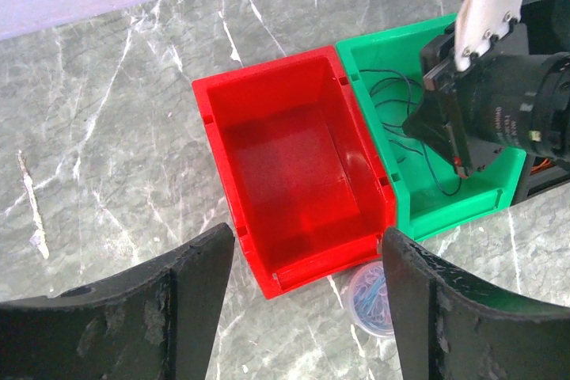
Aligning the TCP with the green plastic bin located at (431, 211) requires a shift to the right.
